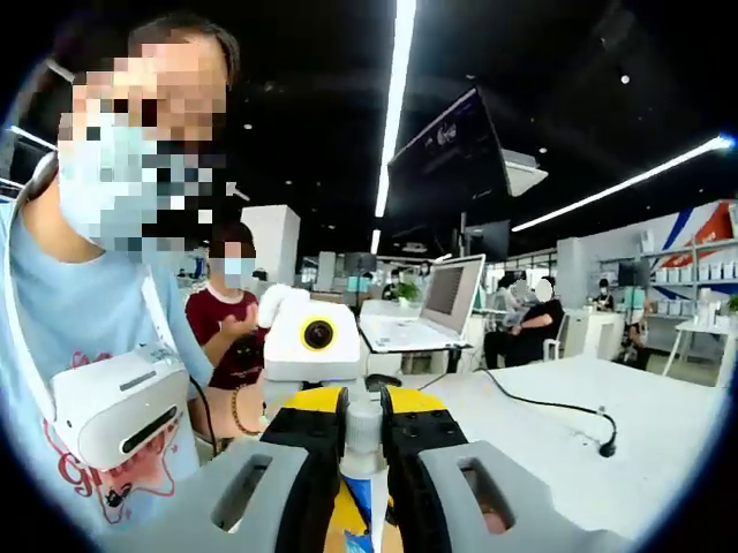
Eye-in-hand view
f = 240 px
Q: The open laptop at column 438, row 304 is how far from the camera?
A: about 802 mm
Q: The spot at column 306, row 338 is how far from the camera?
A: about 149 mm
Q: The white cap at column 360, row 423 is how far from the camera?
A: about 86 mm
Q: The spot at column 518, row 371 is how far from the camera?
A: about 643 mm
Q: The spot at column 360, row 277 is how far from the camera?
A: about 4277 mm
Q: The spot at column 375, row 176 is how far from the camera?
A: about 3669 mm
